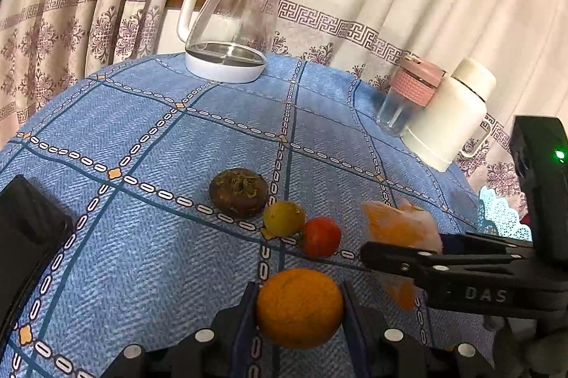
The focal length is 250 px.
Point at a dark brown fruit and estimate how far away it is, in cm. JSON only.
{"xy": [238, 198], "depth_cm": 16.0}
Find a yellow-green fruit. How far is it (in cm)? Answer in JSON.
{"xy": [283, 218], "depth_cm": 16.1}
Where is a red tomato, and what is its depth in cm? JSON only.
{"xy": [321, 236], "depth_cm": 15.8}
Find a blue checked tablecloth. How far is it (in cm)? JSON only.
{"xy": [140, 240], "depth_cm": 12.6}
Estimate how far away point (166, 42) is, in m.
0.46
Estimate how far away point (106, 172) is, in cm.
14.1
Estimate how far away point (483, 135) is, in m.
0.55
